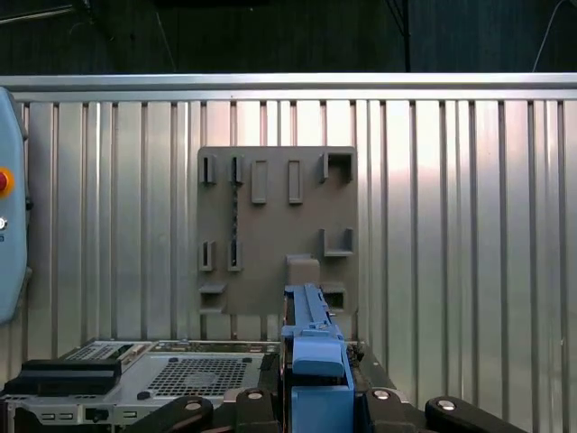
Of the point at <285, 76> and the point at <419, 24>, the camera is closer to the point at <285, 76>.
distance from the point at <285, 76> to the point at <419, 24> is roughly 1.080 meters
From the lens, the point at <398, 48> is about 1.274 meters away.
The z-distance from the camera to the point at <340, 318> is 0.466 meters.
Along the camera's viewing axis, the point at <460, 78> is 0.469 meters out.
